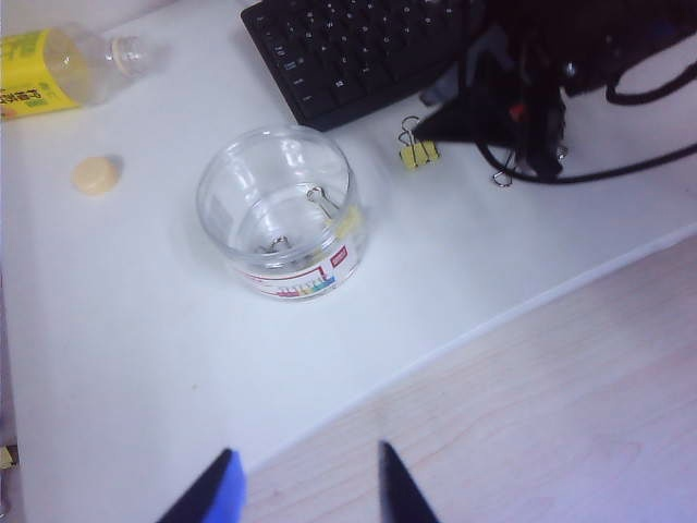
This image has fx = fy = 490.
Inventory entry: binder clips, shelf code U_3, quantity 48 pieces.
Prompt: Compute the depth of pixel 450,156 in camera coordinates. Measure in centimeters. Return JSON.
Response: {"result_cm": 37.6}

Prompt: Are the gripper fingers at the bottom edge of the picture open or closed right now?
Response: Open

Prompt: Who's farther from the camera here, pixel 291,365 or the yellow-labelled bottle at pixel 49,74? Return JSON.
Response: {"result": "yellow-labelled bottle at pixel 49,74"}

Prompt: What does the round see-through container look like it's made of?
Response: Clear plastic

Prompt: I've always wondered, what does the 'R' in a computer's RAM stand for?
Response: Random

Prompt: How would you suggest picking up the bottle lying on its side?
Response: Grip it gently around the middle so that it doesn't get squashed or roll away.

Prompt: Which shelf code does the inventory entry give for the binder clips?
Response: The shelf code for the binder clips is U_3.

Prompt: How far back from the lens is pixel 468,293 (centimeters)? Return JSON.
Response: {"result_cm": 32.5}

